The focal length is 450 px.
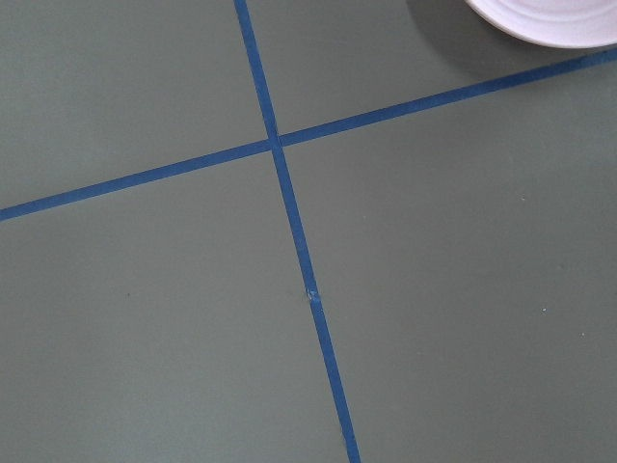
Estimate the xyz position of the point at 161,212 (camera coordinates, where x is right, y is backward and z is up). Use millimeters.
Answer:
(-130, -395, 19)

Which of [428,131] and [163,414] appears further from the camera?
[163,414]

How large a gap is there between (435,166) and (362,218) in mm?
75

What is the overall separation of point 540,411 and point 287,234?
26.4 cm

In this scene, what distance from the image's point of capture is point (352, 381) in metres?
0.391

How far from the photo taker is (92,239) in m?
0.400

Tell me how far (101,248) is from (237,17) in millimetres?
234

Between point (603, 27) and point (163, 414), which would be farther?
point (163, 414)

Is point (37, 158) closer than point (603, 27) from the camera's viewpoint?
No

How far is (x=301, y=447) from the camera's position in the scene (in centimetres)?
39.6

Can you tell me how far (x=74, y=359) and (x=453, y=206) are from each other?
36.3 cm

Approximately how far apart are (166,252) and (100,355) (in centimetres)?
11.3

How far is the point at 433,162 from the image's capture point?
1.240 feet

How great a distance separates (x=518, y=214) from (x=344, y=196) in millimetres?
146

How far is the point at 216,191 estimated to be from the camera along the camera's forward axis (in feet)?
1.283

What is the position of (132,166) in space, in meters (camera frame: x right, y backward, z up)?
(-0.155, -0.395, 0.060)

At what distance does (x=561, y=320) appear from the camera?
37.7 cm

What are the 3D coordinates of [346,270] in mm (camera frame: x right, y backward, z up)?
(32, -387, -31)

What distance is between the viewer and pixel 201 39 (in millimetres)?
385

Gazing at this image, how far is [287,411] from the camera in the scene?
39.6 cm

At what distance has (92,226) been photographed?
0.400m
